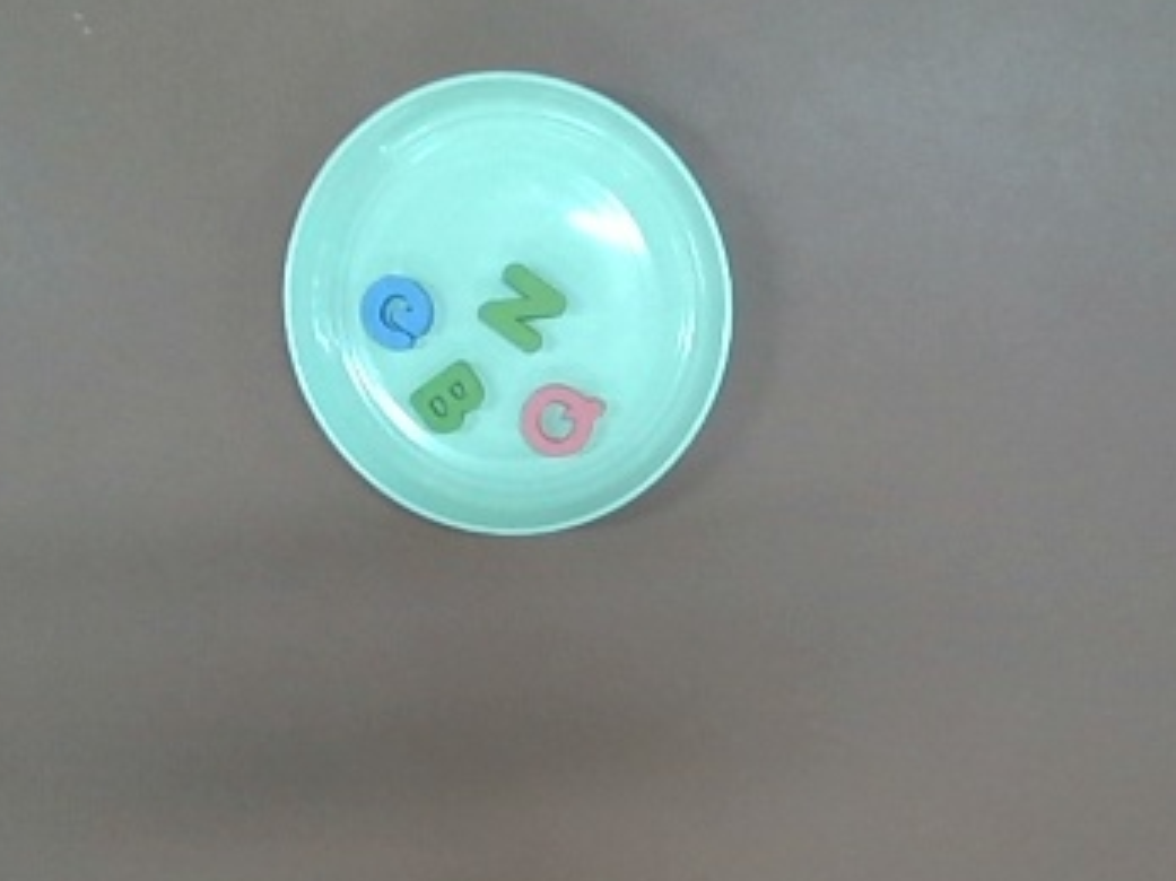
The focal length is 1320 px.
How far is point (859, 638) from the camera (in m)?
0.63
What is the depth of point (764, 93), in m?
0.57
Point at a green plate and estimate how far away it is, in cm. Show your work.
Position in the image: (503, 279)
Edge pixels: (508, 72), (508, 533)
Apparent size = 533 − 72 = 461 px
Actual size ≈ 19.8 cm
Depth = focal length × actual size / apparent size = 1320 × 19.8 / 461 = 56.7 cm
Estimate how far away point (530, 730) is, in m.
0.65
